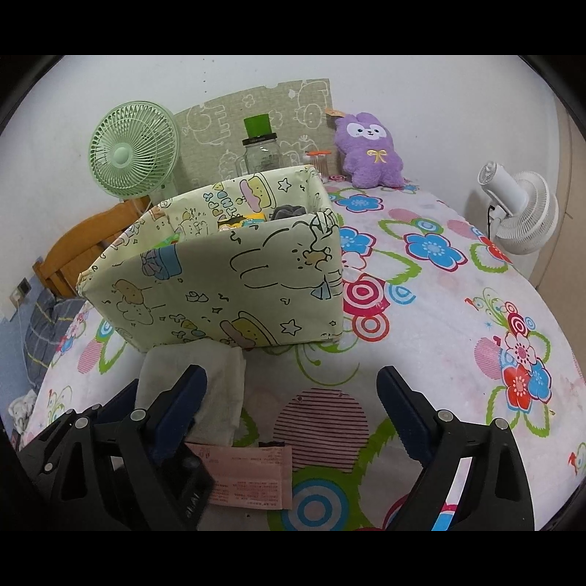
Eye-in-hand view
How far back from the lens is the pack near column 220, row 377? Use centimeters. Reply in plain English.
Depth: 13 centimetres.
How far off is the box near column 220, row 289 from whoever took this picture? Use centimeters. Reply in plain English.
It's roughly 12 centimetres from the lens.
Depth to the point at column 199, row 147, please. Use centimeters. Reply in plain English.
Roughly 45 centimetres from the viewpoint.
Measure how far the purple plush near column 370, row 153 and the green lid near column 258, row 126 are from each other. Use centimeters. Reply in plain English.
Estimated: 23 centimetres.
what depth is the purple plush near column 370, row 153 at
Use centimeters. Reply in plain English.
The depth is 36 centimetres.
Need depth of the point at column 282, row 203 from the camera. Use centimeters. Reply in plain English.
That's 22 centimetres.
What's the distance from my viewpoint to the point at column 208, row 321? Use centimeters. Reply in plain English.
Close to 14 centimetres.
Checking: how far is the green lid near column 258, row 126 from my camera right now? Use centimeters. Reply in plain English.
Roughly 33 centimetres.
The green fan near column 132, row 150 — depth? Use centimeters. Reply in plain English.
The depth is 25 centimetres.
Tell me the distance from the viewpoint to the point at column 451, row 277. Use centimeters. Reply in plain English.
Close to 18 centimetres.
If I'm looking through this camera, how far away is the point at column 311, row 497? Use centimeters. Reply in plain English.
It's roughly 9 centimetres from the lens.
